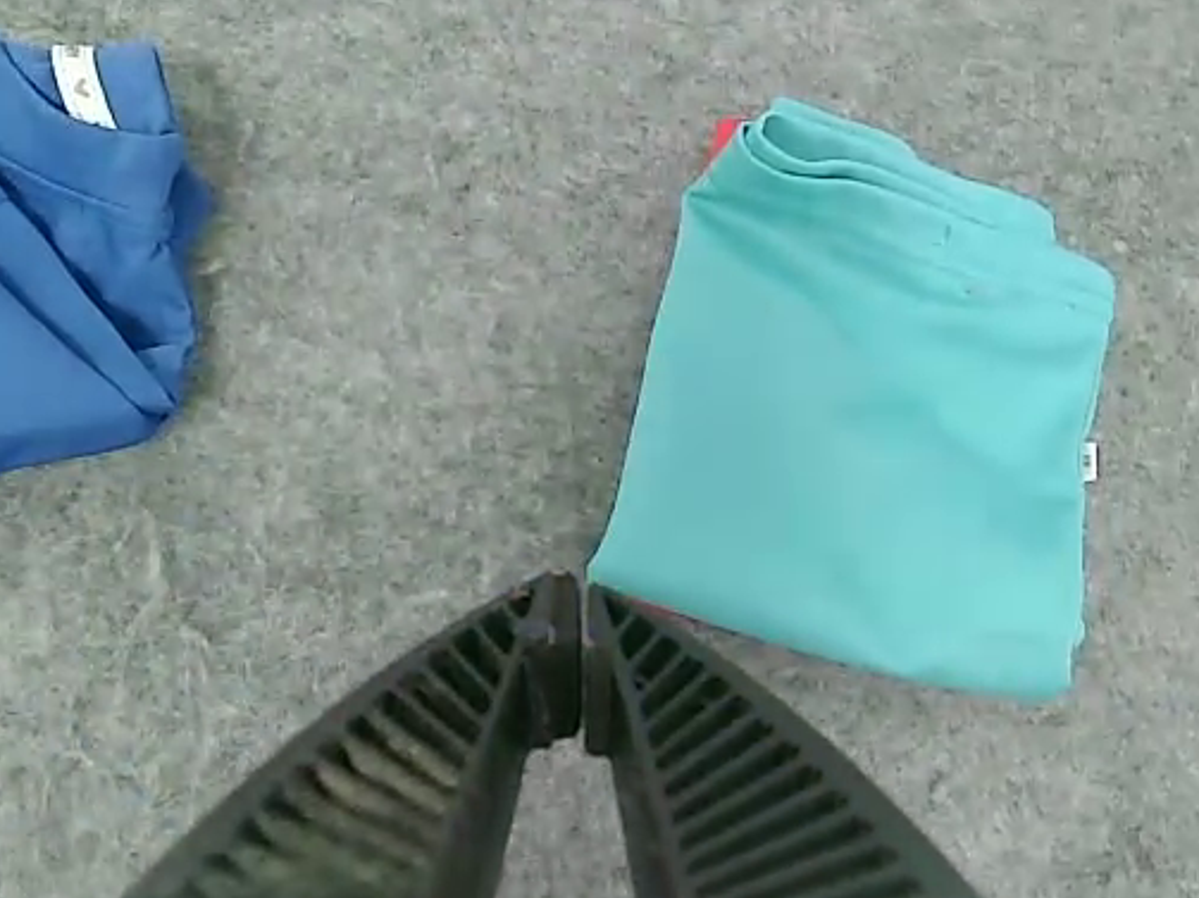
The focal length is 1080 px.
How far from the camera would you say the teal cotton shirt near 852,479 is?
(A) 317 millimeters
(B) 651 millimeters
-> A
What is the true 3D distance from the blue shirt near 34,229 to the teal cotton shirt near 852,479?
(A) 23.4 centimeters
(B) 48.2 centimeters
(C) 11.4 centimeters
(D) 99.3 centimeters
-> A
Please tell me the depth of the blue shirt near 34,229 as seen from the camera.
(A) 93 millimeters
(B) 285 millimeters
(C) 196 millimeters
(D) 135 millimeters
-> B
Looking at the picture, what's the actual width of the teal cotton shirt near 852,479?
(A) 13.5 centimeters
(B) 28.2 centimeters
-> A
